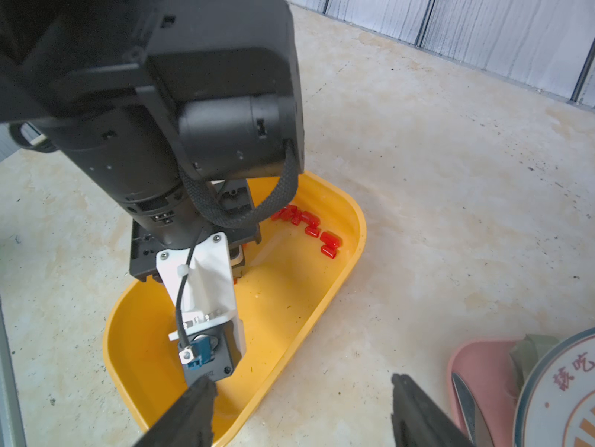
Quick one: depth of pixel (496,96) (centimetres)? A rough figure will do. 34 cm
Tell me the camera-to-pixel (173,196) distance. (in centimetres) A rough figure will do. 14 cm
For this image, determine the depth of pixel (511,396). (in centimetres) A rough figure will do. 19 cm
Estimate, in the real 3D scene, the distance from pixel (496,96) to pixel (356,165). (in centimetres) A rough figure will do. 22 cm
